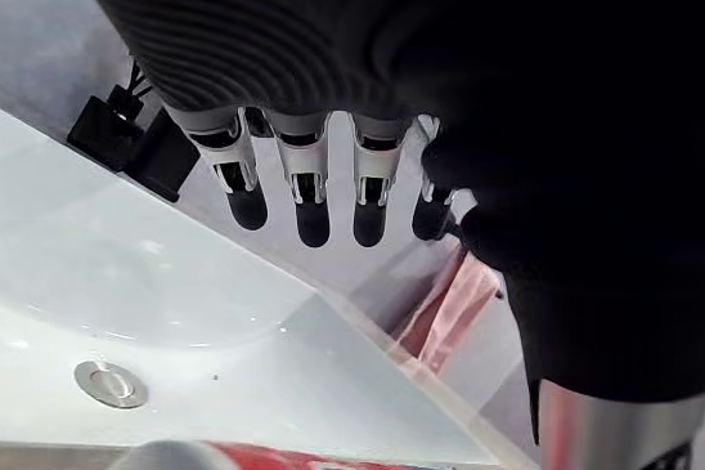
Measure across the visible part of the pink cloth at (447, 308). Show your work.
True span ≈ 12.2 cm
Opposite edges: (428, 294), (470, 326)
Span in pixels = sqrt((470 - 428)^2 + (326 - 294)^2) = 53 px
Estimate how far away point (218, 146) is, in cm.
13.5
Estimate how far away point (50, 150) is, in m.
0.271
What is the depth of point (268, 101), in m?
0.085
